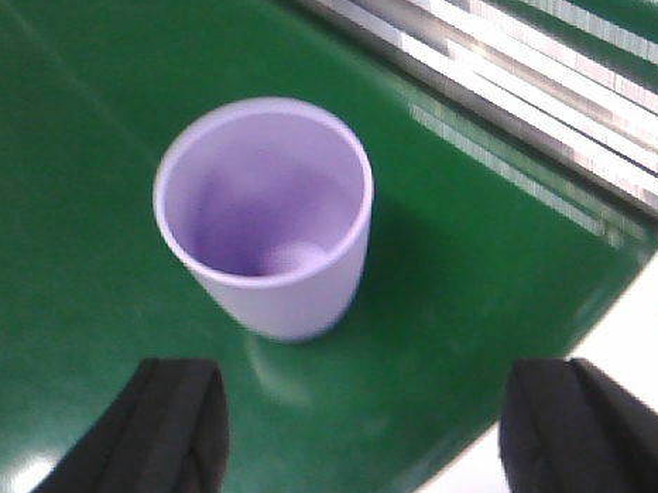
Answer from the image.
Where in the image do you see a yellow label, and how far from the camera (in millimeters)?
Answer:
can't see any yellow label
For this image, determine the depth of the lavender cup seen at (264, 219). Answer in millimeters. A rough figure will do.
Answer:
approximately 320 millimeters
